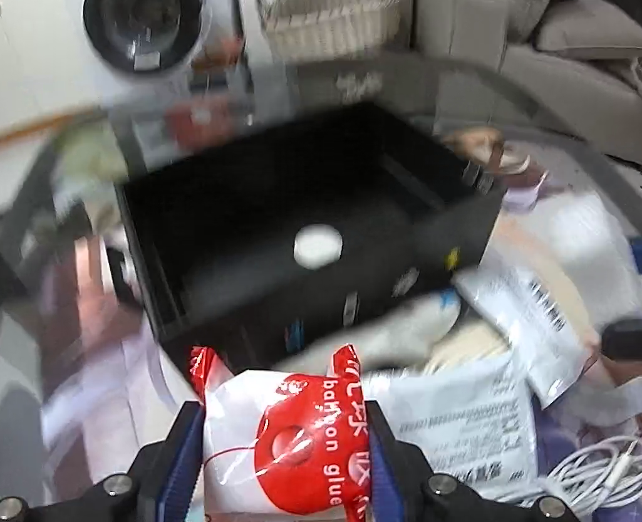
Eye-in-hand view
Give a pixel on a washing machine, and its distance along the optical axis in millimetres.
(146, 14), 1082 mm
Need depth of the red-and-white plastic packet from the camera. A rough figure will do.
around 90 mm
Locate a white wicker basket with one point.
(334, 20)
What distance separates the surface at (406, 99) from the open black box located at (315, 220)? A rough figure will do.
around 263 mm
